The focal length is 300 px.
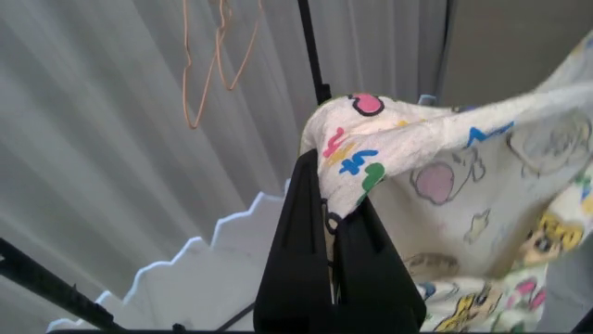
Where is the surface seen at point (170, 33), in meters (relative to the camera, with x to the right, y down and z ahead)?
(-0.415, -0.450, 0.991)

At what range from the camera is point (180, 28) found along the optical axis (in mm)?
998

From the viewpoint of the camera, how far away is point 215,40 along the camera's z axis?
1068mm

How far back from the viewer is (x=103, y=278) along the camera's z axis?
1261 mm

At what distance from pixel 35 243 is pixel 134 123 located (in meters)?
0.58

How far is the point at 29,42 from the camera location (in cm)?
82.3

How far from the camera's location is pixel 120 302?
4.244ft

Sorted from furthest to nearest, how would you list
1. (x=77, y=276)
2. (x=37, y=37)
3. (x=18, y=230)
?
(x=77, y=276), (x=18, y=230), (x=37, y=37)

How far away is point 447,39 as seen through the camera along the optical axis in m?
1.50

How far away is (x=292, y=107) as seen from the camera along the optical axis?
52.89 inches

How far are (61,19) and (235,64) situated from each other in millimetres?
529

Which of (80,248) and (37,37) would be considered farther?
(80,248)

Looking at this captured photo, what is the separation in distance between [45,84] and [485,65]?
1722 millimetres

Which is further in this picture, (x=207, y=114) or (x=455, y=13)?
(x=455, y=13)

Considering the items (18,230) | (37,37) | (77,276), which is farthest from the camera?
(77,276)

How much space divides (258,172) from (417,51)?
1.06m

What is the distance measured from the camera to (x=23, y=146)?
928 mm

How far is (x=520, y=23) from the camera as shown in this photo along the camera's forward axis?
120.5 cm

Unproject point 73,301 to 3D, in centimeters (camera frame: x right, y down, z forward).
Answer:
(-47.3, 28.2, 63.0)

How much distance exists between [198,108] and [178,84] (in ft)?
0.38

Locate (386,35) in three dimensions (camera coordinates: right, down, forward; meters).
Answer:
(0.442, -0.642, 1.439)

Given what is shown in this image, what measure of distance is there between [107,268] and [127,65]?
84.8 centimetres

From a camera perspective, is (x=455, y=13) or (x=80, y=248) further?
(x=455, y=13)
